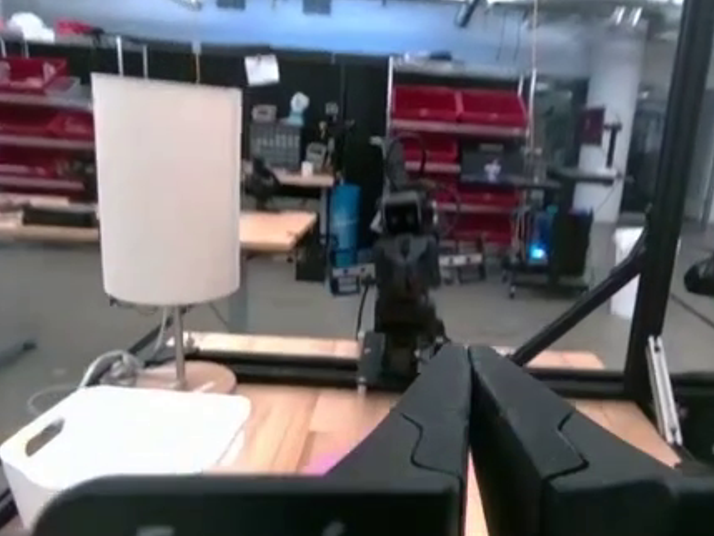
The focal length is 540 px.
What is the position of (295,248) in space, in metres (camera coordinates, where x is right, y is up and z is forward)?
(-0.240, 0.076, 2.220)

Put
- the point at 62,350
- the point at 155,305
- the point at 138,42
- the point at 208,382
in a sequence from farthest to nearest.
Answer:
1. the point at 138,42
2. the point at 62,350
3. the point at 208,382
4. the point at 155,305

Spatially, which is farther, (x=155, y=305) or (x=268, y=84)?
(x=268, y=84)

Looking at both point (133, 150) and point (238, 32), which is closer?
point (133, 150)

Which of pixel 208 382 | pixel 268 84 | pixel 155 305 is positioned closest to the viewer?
pixel 155 305

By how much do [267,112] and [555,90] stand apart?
2.68 m

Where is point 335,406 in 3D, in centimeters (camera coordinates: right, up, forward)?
(-2.8, -19.5, 75.9)

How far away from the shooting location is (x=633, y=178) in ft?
13.91

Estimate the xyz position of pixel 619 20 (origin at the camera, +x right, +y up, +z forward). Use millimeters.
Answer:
(2400, 2263, 4688)

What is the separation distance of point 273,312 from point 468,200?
2121 mm

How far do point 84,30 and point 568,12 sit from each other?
166.32 inches

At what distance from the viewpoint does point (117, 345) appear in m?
3.15

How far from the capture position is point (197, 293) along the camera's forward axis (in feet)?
2.16

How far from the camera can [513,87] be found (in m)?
4.88

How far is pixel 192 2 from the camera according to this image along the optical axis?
521.1 centimetres

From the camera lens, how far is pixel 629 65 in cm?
463.3

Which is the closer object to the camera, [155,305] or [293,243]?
[155,305]

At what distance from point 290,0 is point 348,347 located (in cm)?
504.5

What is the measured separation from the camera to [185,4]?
17.137 ft

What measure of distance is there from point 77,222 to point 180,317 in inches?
71.84

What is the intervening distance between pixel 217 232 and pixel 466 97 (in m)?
4.51

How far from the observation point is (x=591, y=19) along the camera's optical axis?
472.5 centimetres

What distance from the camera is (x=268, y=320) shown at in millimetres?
3376
